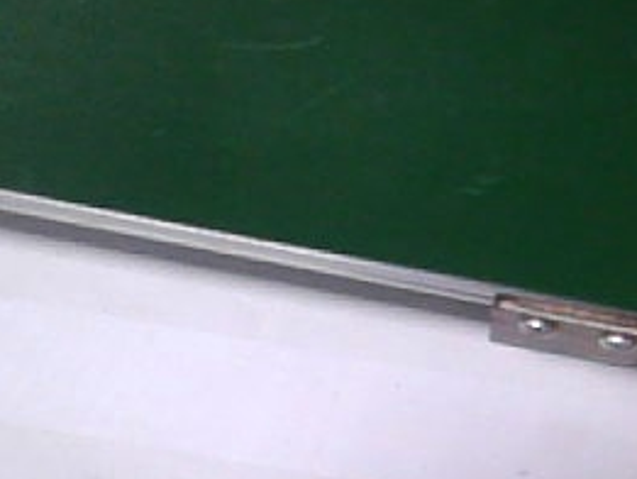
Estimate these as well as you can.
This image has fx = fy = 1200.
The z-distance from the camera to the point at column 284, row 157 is 23 cm.
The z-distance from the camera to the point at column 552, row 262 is 22 cm.
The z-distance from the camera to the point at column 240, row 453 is 29 cm.
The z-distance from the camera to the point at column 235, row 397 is 29 cm.
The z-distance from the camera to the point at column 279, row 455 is 29 cm.
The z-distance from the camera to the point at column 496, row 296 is 22 cm.
